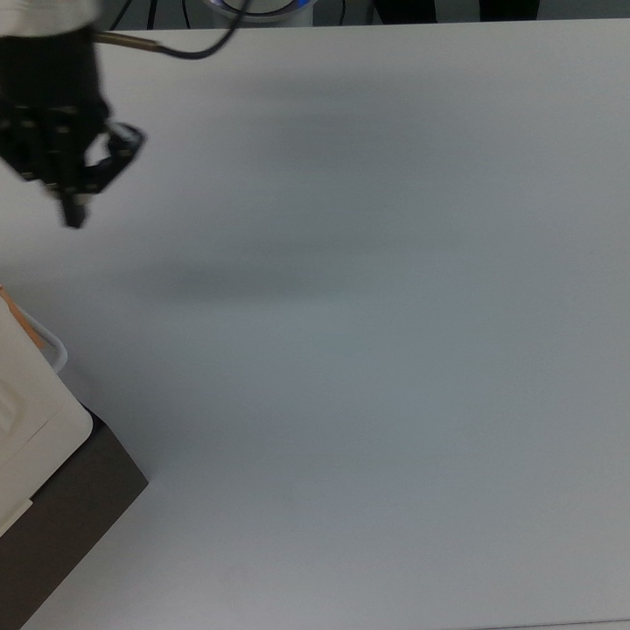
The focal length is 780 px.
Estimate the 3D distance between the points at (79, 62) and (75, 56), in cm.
0.5
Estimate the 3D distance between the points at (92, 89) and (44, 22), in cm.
6.6
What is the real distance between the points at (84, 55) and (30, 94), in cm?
4.5
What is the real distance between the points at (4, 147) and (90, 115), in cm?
8.3
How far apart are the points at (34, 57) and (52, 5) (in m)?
0.039
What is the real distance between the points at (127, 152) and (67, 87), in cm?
6.5
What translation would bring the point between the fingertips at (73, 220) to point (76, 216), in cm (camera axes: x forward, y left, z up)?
-1.3, -0.6, 0.1
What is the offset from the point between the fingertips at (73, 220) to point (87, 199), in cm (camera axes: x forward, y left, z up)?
-1.4, -1.6, 1.5
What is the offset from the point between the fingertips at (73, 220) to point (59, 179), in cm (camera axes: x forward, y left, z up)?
-3.8, -0.1, 2.7
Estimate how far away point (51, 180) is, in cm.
60.3
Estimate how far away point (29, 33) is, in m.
0.496
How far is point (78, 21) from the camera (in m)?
0.494
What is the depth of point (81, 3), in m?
0.489
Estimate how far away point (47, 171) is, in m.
0.597
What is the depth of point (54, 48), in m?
0.501
